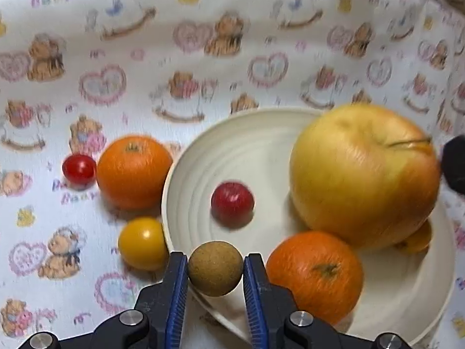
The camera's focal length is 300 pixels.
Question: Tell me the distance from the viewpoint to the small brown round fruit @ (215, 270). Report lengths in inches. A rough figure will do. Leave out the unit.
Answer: 5

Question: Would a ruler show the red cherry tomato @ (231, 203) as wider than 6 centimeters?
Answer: No

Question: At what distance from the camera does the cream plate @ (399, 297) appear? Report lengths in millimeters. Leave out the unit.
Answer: 146

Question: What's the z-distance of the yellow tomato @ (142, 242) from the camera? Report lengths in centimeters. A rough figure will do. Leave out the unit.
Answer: 15

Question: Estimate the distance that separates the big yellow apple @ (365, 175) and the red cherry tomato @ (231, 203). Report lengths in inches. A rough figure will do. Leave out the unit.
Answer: 3

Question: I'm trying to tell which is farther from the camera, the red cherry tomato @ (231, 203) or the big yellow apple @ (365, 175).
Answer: red cherry tomato

